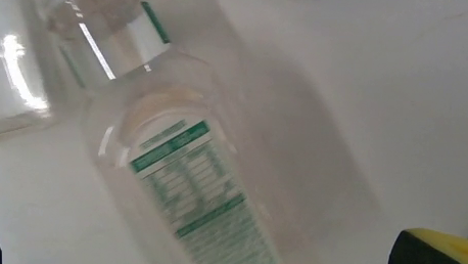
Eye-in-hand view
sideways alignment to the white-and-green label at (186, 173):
Left 0.1 in
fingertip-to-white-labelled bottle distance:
1.7 in
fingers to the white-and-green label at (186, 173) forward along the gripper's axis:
1.6 in
